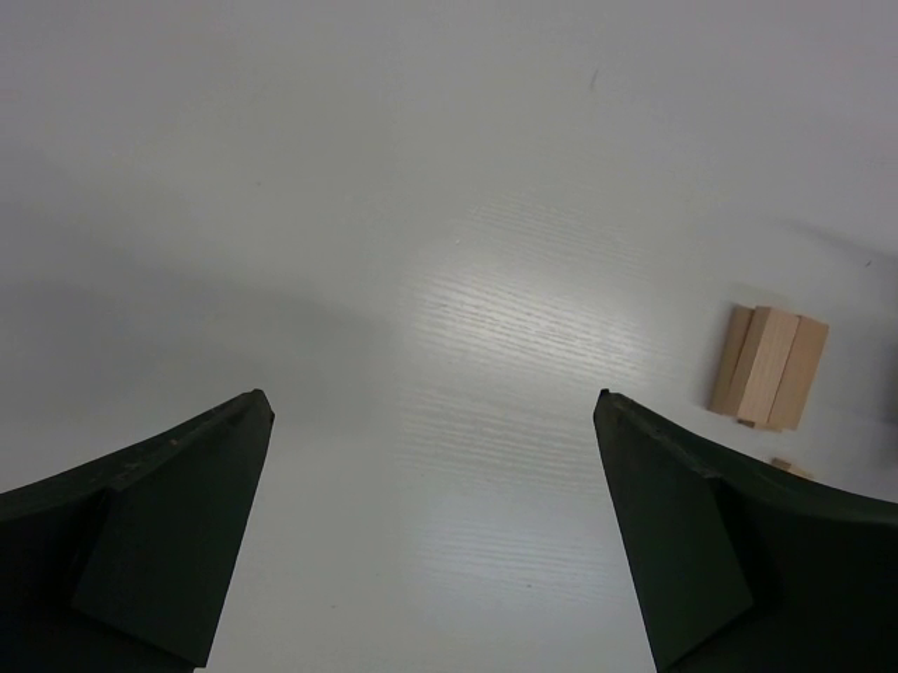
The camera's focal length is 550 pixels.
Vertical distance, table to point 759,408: 1 in
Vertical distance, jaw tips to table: 7 in
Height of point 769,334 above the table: 1 in
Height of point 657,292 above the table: 0 in
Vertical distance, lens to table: 13 in
